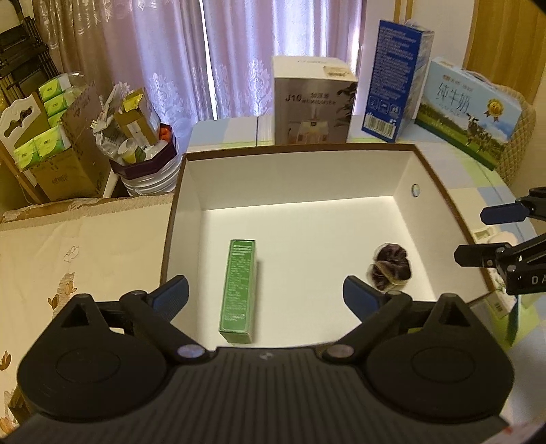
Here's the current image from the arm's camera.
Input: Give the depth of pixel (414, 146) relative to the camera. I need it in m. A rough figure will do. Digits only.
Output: 0.33
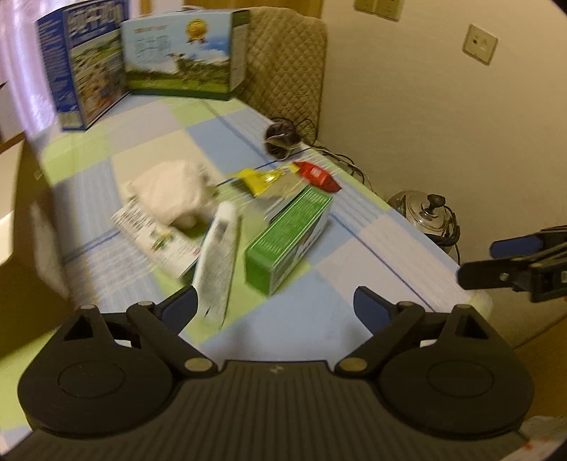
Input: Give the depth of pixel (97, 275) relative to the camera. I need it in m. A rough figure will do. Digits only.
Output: 0.25
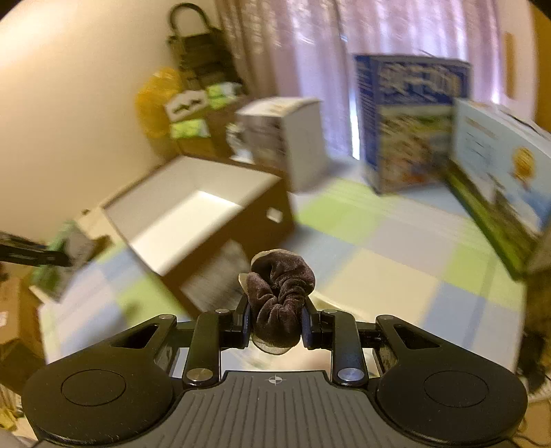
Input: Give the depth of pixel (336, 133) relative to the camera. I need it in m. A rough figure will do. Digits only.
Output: 1.55
